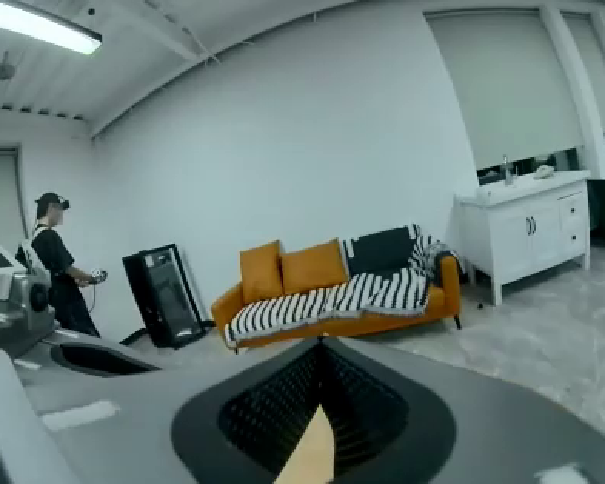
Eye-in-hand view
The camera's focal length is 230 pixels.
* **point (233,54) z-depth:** 1.88 metres.
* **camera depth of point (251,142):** 2.03 metres.
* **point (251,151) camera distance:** 2.05 metres.
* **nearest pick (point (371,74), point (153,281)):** Point (371,74).
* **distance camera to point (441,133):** 1.63 metres.
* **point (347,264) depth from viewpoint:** 1.95 metres.
